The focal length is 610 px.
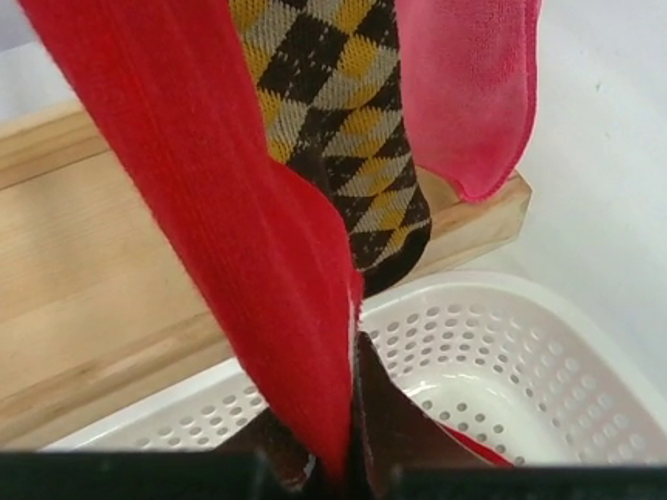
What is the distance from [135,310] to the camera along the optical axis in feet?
1.354

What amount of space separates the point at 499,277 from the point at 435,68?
115mm

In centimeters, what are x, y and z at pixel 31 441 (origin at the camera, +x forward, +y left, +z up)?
(34.2, 17.2, -10.9)

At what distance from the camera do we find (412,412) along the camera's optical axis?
0.314 feet

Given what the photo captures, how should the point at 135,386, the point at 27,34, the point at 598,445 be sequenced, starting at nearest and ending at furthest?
the point at 598,445
the point at 135,386
the point at 27,34

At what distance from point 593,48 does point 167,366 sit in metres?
0.449

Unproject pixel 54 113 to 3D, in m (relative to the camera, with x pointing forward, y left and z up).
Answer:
(0.457, 0.207, 0.101)

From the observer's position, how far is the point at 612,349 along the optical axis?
0.940ft

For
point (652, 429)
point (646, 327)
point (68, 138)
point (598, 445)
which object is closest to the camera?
point (652, 429)

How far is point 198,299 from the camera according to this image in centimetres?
41.5

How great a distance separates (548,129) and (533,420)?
248mm

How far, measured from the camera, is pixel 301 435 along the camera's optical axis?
0.273 ft

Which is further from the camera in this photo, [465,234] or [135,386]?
[465,234]

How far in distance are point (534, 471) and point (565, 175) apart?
0.461m

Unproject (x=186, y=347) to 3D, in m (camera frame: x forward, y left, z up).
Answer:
(0.347, 0.084, -0.056)

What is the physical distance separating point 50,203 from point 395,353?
0.978ft

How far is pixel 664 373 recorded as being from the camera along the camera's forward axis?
14.42 inches

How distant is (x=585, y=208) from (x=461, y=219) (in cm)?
12.1

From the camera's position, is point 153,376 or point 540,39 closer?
point 153,376

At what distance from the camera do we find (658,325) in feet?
1.260

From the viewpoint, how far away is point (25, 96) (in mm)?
551

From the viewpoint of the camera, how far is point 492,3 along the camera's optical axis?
0.889 feet

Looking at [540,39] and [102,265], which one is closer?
[102,265]
